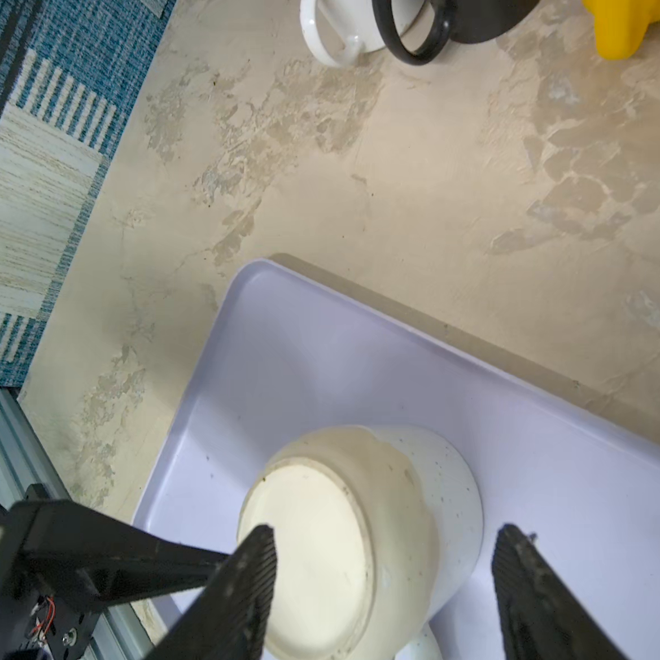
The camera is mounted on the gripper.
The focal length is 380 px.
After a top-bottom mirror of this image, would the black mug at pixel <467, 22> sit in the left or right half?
Right.

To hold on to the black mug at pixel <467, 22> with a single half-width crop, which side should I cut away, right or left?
Left.

